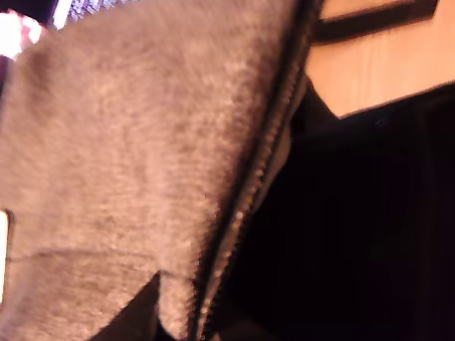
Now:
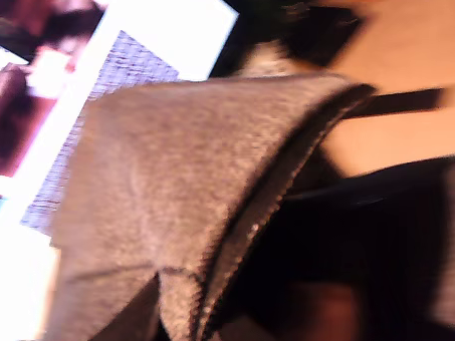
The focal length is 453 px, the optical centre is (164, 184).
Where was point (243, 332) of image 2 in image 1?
on the gripper
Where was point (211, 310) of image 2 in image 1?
on the gripper
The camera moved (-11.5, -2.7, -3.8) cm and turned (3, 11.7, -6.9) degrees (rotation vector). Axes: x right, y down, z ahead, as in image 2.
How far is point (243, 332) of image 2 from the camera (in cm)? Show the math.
Match in image 1: it moves with the camera, so can't triangulate
Estimated depth ≈ 9.2 cm
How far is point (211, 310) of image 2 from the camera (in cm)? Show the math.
Match in image 1: it moves with the camera, so can't triangulate
Estimated depth ≈ 9.9 cm
